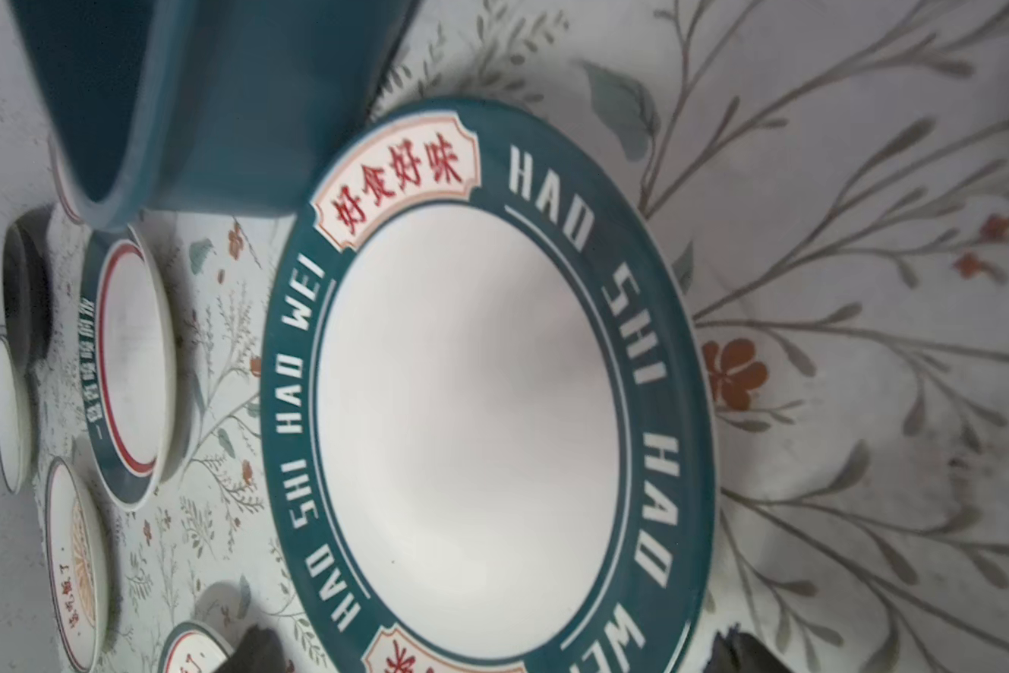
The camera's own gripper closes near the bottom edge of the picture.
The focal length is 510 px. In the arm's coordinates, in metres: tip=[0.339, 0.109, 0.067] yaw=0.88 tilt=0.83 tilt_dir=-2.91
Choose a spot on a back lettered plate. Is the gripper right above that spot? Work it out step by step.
Back lettered plate: pixel (468, 443)
Going straight down, the gripper lands at: (608, 589)
Gap right in the image ≈ -0.053 m
Gap up in the image ≈ 0.029 m
Image right, in the arm's axes = (cos(yaw), sin(yaw)) = (cos(0.88), sin(0.88)) = (0.637, 0.771)
Image up, in the arm's axes = (-sin(yaw), cos(yaw)) = (-0.771, 0.637)
Move = gap right · image right + gap up · image up = -0.053 · (0.637, 0.771) + 0.029 · (-0.771, 0.637) = (-0.056, -0.022) m
Goal = tip + move = (0.339, 0.109) + (-0.056, -0.022) = (0.283, 0.087) m
Distance to move = √((-0.056)² + (-0.022)²) = 0.060 m
Lined up (within 0.02 m)? 0.060 ≥ 0.02, so no
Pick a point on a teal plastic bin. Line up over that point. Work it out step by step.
Teal plastic bin: pixel (224, 47)
Going straight down, the gripper lands at: (608, 589)
Gap right in the image ≈ -0.075 m
Gap up in the image ≈ 0.127 m
Image right, in the arm's axes = (cos(yaw), sin(yaw)) = (cos(0.88), sin(0.88)) = (0.637, 0.771)
Image up, in the arm's axes = (-sin(yaw), cos(yaw)) = (-0.771, 0.637)
Move = gap right · image right + gap up · image up = -0.075 · (0.637, 0.771) + 0.127 · (-0.771, 0.637) = (-0.146, 0.023) m
Goal = tip + move = (0.339, 0.109) + (-0.146, 0.023) = (0.193, 0.132) m
Distance to move = √((-0.146)² + 0.023²) = 0.148 m
Lined up before the move (within 0.02 m)? 0.148 ≥ 0.02, so no
